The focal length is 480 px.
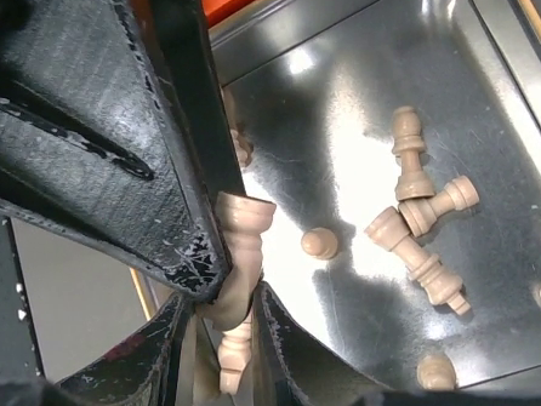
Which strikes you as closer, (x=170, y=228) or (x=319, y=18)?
(x=170, y=228)

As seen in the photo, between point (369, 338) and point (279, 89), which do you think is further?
point (279, 89)

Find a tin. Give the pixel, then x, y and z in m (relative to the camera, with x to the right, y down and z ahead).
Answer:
(359, 79), at (0.043, -0.060, 0.238)

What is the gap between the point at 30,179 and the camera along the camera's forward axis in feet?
0.368

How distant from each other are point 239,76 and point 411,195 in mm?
110

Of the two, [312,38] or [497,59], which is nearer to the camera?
[497,59]

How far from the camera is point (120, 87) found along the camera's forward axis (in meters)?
0.105

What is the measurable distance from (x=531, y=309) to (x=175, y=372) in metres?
0.183

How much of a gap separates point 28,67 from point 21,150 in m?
0.019

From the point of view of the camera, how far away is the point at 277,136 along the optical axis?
24.8cm

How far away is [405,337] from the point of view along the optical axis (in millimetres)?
221

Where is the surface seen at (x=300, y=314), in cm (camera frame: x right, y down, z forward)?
(1.5, 5.6, 23.7)

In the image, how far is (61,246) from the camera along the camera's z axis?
28.6 centimetres

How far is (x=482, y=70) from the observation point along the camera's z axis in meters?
0.222

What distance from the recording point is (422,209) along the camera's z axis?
0.210m

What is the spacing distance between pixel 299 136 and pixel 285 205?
0.117 ft

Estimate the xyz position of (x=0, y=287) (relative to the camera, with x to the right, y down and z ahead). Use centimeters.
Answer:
(-17.6, 5.5, 29.4)

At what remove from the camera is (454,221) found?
0.220m
